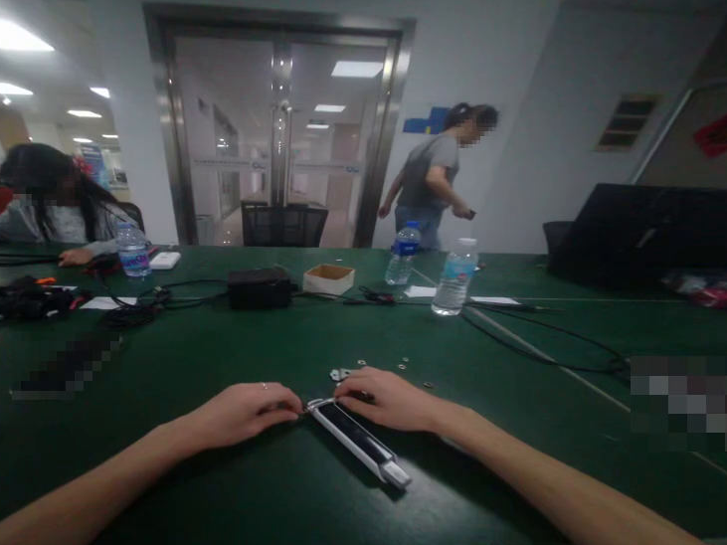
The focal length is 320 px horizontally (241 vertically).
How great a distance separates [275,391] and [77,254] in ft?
3.12

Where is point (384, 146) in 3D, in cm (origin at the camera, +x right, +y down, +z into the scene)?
(14.8, -139.1, 286.6)

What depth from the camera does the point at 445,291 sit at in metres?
0.73

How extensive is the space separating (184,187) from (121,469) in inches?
118.22

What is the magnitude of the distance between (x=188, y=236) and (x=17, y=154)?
2.02 m

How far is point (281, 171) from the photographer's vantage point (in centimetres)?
266.2

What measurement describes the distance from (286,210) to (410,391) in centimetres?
270.4

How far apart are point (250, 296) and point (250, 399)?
1.247ft

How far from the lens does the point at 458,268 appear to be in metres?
0.72

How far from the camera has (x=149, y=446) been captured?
0.24 meters

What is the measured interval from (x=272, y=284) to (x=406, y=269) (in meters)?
0.41

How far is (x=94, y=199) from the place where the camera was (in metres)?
1.09

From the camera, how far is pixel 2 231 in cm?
101.2

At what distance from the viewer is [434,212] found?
1974 millimetres

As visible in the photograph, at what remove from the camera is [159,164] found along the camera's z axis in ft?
7.66

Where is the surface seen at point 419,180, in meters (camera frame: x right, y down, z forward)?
(0.290, -0.684, 1.960)

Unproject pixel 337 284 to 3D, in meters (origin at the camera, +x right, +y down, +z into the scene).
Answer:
(-0.067, 0.039, 0.798)

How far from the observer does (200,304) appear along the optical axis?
2.085 feet
